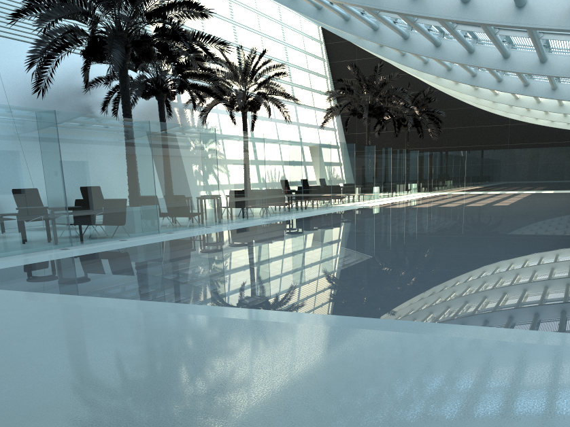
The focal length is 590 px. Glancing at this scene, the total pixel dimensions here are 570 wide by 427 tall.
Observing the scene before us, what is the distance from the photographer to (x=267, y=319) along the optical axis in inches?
216

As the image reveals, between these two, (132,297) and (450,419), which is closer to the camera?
(450,419)

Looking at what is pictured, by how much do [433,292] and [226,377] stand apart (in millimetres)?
3569

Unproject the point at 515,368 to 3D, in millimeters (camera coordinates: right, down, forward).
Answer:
(1526, 1006, 3768)

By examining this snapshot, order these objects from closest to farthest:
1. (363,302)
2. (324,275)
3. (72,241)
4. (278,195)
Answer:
(363,302)
(324,275)
(72,241)
(278,195)

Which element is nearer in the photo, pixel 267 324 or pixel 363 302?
pixel 267 324

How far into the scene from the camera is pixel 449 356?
4.07 m

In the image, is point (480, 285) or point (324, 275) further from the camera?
point (324, 275)

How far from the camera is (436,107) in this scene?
42377mm

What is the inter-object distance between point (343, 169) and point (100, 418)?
2363 centimetres

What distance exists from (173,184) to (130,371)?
11.9 meters

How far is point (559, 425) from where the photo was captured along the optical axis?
284 cm

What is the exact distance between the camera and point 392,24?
54.7 ft

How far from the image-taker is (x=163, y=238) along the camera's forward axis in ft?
45.8

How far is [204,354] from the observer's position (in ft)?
14.2

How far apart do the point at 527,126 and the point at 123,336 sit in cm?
3936

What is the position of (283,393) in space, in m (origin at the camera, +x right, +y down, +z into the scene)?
(-0.01, 1.07, 3.45)

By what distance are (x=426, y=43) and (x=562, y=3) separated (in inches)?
284

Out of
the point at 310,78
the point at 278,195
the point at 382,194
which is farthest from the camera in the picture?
the point at 310,78

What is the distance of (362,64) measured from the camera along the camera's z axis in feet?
146

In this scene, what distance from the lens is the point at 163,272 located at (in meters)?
8.86

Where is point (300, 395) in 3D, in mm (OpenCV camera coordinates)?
(89, 1071, 3406)

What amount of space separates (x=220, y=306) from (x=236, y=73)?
21557 mm
